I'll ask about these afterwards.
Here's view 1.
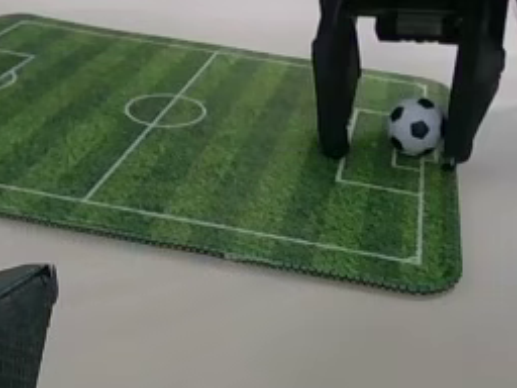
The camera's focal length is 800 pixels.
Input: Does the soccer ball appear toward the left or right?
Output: right
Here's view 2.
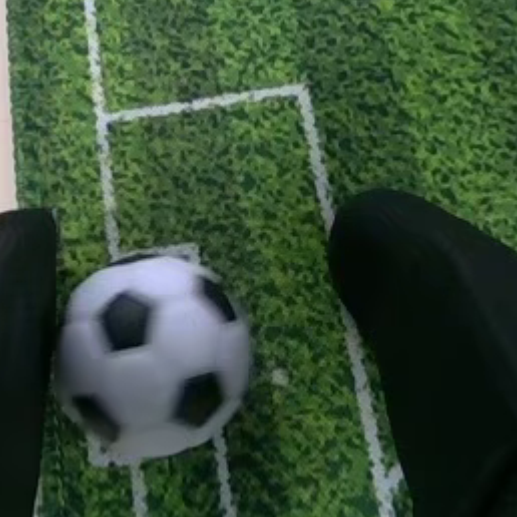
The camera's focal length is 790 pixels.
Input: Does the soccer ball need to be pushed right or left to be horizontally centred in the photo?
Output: right
